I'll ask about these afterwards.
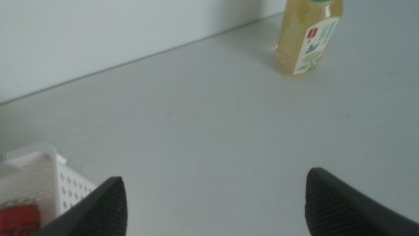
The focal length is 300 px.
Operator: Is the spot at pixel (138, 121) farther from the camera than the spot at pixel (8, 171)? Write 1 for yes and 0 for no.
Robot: 1
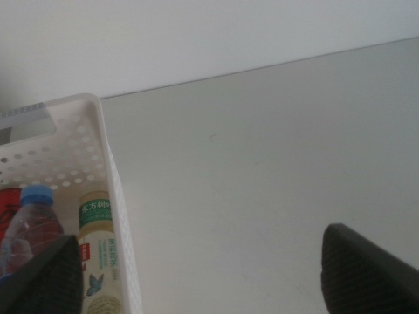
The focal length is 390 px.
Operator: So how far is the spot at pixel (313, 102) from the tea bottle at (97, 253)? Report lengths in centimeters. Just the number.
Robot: 34.7
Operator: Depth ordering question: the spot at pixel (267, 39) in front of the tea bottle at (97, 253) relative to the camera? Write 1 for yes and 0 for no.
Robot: 0
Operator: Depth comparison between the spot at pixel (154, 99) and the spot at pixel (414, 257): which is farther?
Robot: spot at pixel (154, 99)
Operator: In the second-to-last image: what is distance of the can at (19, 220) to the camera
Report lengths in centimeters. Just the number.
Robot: 35.1
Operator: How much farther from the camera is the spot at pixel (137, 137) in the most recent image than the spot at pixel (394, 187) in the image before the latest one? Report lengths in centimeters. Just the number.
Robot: 14.2
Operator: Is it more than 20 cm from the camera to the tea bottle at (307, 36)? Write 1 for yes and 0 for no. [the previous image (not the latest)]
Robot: 1
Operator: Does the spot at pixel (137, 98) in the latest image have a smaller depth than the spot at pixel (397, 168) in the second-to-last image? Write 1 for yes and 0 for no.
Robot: 0
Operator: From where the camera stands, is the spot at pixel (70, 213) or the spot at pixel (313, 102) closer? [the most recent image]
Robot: spot at pixel (70, 213)
